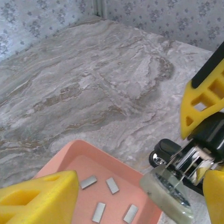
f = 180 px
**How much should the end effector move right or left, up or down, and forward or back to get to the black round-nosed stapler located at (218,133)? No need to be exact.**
right 4 cm, up 2 cm, forward 2 cm

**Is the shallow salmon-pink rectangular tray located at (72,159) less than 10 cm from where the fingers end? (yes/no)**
no

